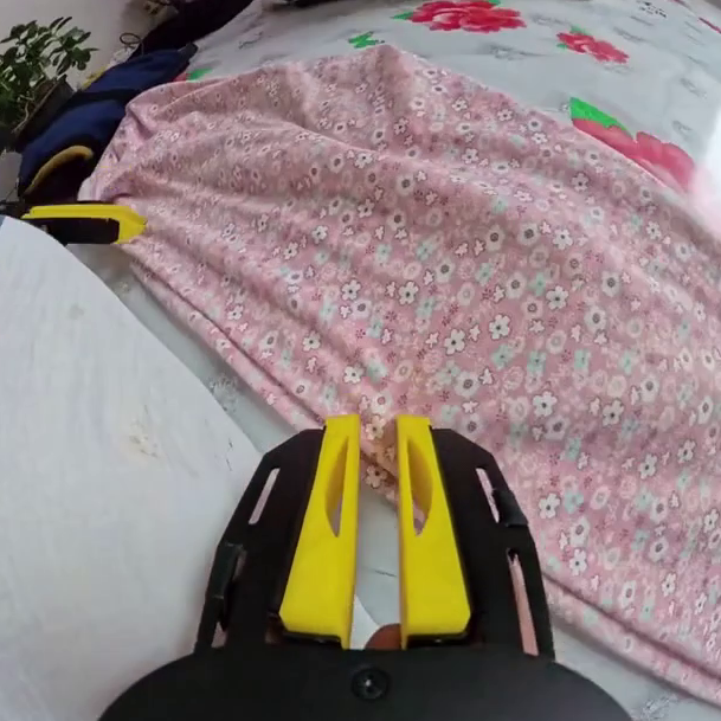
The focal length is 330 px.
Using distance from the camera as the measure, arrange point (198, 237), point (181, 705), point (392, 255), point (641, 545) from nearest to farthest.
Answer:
1. point (181, 705)
2. point (641, 545)
3. point (392, 255)
4. point (198, 237)

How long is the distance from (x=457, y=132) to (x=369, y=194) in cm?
7.7

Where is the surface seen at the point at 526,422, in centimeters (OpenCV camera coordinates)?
(8.5, 2.9, 15.7)

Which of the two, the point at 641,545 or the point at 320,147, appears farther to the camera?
the point at 320,147

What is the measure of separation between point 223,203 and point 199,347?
0.132 m

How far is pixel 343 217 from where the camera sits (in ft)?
0.732

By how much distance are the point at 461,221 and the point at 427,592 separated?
0.637ft

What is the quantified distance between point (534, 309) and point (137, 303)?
32.8cm

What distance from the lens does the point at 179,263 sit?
0.265m

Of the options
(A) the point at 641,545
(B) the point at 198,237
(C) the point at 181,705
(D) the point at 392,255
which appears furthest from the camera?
(B) the point at 198,237

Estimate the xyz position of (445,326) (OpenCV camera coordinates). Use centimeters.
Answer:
(4.8, -2.0, 18.5)

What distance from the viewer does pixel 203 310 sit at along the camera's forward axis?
0.769 feet

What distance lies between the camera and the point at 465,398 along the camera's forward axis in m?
0.170

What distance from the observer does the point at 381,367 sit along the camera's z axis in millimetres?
189

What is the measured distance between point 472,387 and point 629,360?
90 millimetres

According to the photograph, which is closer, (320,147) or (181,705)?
(181,705)

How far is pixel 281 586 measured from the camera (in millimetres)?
57

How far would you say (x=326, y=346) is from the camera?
0.666 ft

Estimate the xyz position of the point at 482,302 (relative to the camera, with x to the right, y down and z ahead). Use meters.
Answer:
(0.068, -0.034, 0.181)

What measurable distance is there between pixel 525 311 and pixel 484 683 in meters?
0.172

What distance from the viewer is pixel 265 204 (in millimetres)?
250

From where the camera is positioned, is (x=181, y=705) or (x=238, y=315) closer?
(x=181, y=705)

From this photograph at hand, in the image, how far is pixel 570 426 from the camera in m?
0.150
